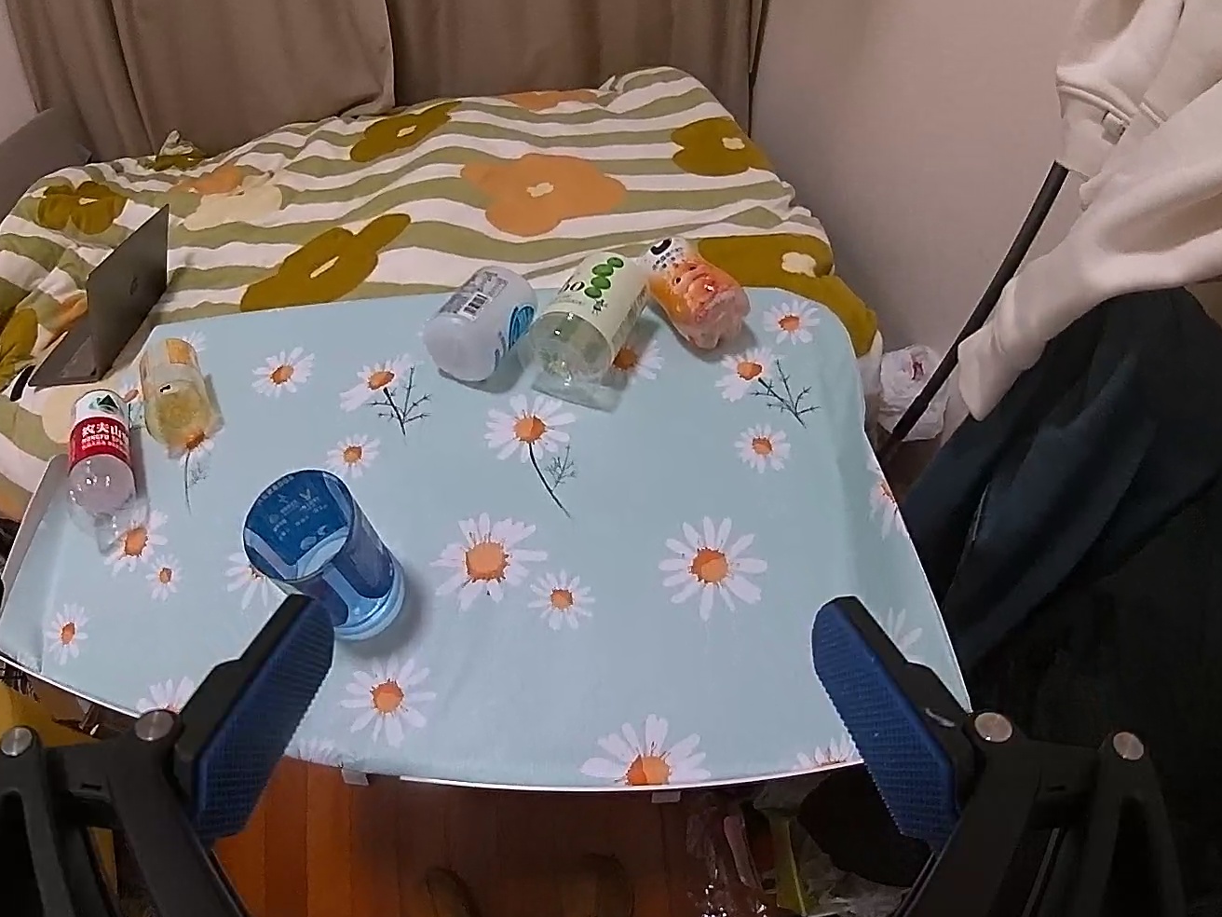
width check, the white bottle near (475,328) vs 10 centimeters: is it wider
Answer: no
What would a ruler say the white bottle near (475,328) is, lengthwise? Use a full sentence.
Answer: The maximum extent of the white bottle near (475,328) is roughly 9.3 centimeters.
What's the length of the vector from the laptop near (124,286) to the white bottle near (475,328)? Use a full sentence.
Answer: The 3D distance between the laptop near (124,286) and the white bottle near (475,328) comes to 81.4 centimeters.
